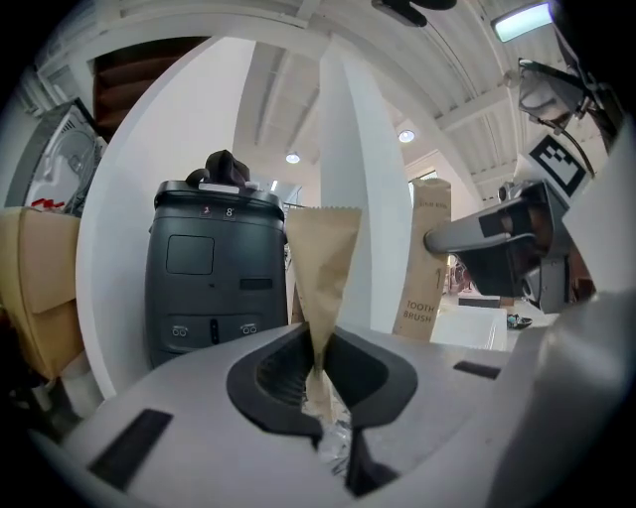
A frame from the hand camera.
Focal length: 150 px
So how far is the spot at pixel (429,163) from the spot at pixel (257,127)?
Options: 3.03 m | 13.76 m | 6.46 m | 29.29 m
6.46 m
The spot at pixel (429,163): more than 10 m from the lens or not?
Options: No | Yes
No
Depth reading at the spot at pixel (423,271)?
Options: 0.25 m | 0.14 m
0.14 m
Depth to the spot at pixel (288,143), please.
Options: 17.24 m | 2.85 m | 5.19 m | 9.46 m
5.19 m
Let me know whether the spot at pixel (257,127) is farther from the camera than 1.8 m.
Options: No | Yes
Yes
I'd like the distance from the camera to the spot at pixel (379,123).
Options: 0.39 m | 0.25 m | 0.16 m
0.39 m
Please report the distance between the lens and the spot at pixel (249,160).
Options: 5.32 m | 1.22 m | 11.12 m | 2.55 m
5.32 m
